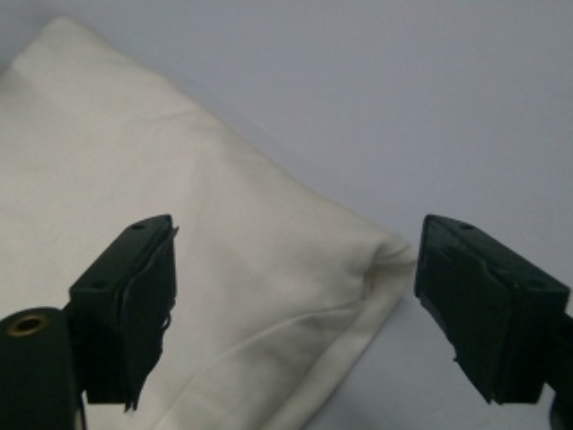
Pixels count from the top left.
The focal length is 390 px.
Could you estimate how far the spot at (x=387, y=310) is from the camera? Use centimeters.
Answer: 15.1
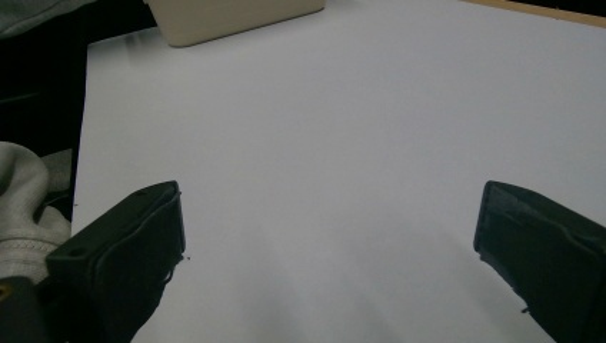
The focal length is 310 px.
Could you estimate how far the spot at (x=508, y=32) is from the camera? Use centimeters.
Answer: 33.9
